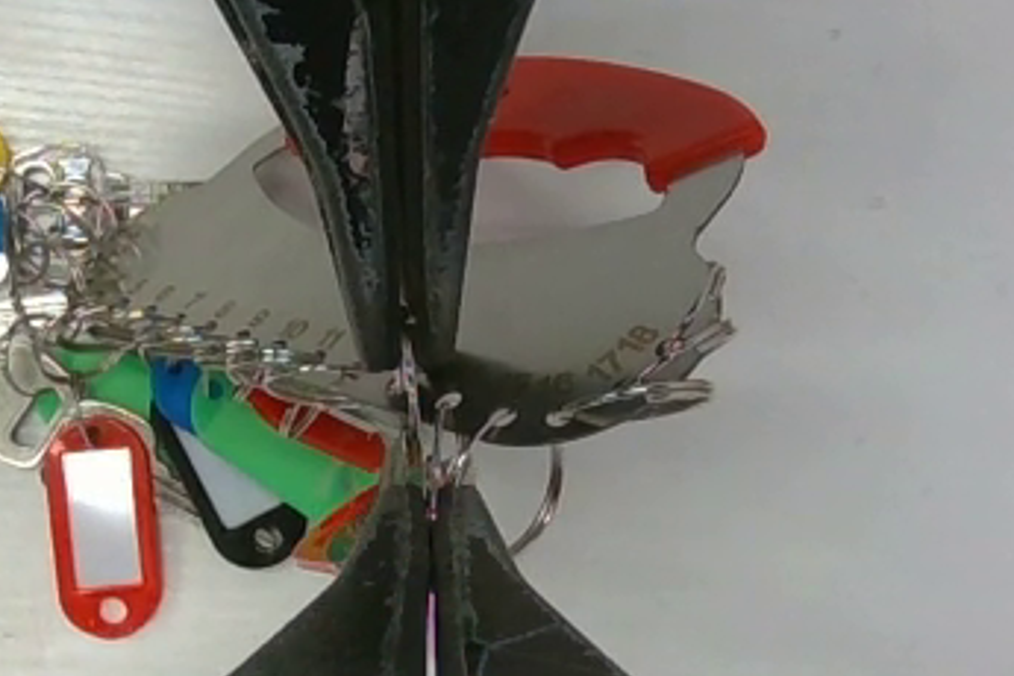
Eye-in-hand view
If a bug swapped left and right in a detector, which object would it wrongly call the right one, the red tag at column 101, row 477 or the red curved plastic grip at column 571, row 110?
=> the red tag
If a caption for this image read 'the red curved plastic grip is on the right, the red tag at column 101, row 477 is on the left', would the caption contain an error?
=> no
